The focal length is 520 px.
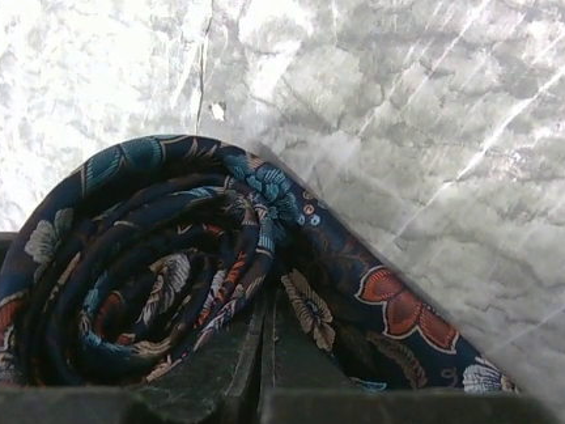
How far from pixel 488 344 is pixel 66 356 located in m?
0.097

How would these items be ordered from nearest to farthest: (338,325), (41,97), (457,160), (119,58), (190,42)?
(457,160) → (338,325) → (190,42) → (119,58) → (41,97)

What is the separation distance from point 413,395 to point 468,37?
0.286 feet

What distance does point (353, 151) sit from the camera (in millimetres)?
128

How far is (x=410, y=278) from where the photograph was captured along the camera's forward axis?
125 millimetres

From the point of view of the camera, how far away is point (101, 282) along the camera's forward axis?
0.125 m

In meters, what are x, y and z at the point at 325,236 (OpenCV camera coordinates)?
(0.011, 0.006, 0.132)

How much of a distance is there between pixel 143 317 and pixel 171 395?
58 mm

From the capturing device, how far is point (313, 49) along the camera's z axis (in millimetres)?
128

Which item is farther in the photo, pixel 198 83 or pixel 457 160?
pixel 198 83

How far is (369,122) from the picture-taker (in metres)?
0.122

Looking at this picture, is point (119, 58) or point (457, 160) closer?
point (457, 160)

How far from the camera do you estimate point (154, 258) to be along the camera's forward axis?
0.439 feet

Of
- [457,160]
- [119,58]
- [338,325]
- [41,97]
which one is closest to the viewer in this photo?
[457,160]

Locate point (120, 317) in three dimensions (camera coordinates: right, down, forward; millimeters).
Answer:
(-40, 26, 126)

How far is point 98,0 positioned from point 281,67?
0.294 ft

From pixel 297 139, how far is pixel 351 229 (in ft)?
0.092

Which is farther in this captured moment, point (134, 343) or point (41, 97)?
point (41, 97)

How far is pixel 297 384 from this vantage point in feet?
0.262

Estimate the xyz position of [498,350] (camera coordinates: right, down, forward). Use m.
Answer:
(0.049, 0.031, 0.114)

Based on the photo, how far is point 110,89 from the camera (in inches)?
7.69

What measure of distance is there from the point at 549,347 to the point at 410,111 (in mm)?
58

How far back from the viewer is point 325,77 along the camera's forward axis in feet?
0.419
